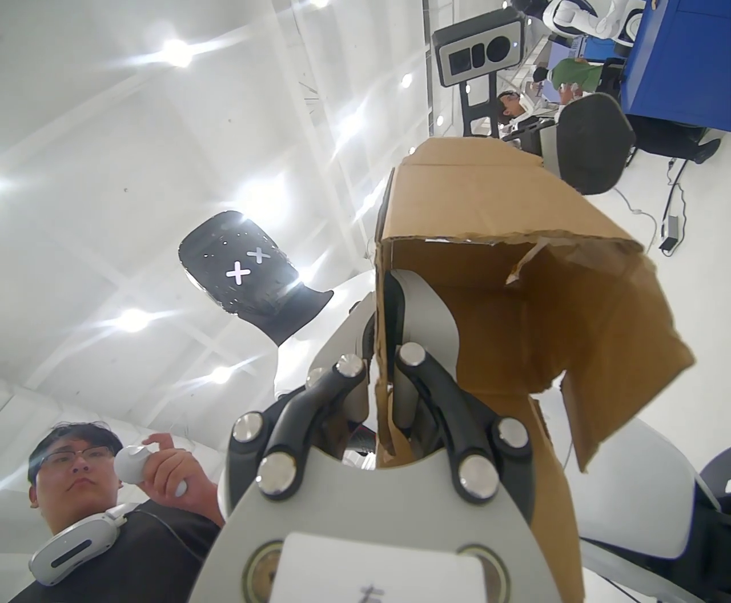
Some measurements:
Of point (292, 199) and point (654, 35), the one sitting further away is point (292, 199).
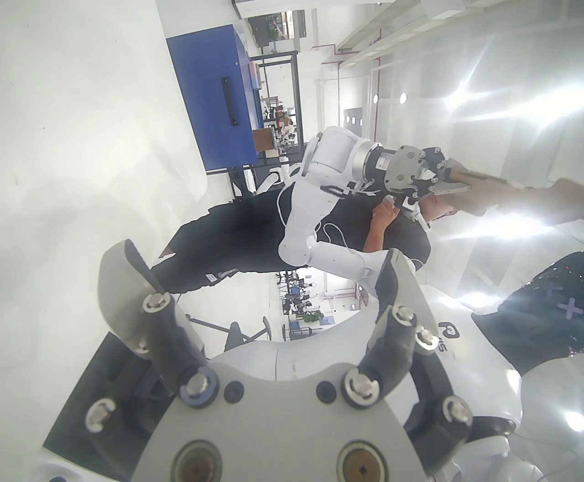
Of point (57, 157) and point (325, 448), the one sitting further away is point (57, 157).
